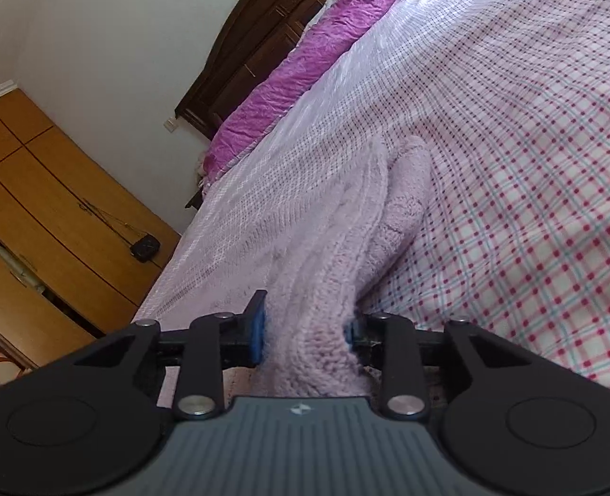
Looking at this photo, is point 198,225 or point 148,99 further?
point 148,99

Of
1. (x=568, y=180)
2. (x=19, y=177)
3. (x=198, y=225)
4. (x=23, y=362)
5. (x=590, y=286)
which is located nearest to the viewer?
(x=590, y=286)

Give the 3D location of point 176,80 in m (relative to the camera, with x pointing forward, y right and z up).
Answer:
(2.027, -0.845, 1.080)

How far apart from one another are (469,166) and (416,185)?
29 millimetres

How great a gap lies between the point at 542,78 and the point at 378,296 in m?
0.14

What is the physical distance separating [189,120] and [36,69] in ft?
5.16

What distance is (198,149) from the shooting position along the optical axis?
91.11 inches

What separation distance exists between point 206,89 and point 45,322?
1767 millimetres

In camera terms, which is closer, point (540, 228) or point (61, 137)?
point (540, 228)

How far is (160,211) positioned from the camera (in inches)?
106.45

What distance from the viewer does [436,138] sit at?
19.7cm

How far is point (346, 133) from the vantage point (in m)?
0.35

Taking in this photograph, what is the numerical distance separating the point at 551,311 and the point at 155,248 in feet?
8.84

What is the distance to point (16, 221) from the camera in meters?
1.75

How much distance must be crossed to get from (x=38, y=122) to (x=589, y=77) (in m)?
3.26

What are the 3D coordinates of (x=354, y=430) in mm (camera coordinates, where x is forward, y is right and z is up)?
(55, 8, -32)

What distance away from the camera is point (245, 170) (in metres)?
1.18

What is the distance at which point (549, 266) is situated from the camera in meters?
0.09

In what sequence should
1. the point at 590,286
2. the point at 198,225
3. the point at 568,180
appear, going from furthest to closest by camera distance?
the point at 198,225, the point at 568,180, the point at 590,286

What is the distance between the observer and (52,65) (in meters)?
1.99

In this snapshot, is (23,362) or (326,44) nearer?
(326,44)

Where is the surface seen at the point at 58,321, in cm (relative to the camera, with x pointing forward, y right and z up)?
(174.4, -149.4, -48.2)

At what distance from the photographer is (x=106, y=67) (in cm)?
200.1
